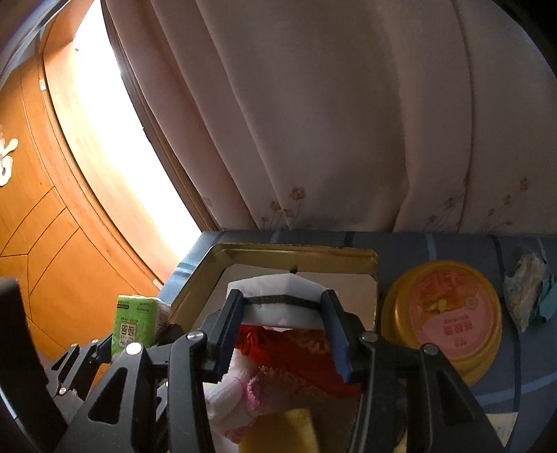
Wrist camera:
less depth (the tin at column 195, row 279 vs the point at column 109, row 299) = The tin at column 195, row 279
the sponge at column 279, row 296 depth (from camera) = 10.6 cm
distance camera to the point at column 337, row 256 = 20.2 cm
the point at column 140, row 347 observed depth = 6.1 cm
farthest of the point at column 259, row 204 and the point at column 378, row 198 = The point at column 259, row 204
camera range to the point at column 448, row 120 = 13.0 cm
